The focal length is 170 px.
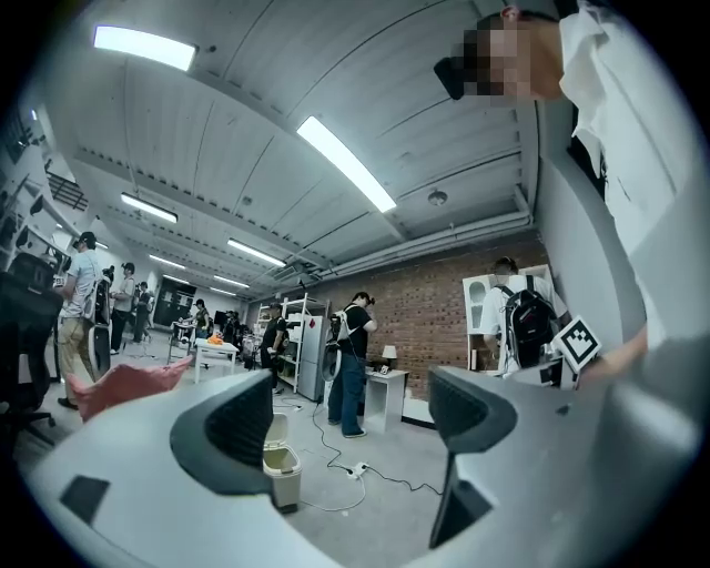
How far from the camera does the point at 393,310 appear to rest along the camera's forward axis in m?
2.740

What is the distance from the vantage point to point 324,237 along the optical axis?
306.3cm

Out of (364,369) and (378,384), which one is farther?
(378,384)

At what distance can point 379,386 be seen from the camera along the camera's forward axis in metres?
2.258

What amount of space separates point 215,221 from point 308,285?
284.4 cm

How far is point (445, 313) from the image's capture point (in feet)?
7.090

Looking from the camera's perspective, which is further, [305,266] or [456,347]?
[305,266]

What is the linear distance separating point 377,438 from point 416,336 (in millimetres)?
1462

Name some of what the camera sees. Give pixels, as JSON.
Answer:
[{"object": "trash bin", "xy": [285, 472]}]

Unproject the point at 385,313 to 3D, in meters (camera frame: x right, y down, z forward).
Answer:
(0.564, 0.463, 2.819)

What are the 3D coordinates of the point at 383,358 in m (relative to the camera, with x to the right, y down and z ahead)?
(0.502, 1.189, 2.593)

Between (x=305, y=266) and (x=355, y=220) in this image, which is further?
(x=305, y=266)

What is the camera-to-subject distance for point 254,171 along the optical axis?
1681 mm

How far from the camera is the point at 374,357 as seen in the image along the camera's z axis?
2708mm

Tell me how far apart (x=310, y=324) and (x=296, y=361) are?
2.564 feet

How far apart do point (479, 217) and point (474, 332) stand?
172.8 cm

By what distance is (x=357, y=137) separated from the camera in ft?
4.276

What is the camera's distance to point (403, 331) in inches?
98.90
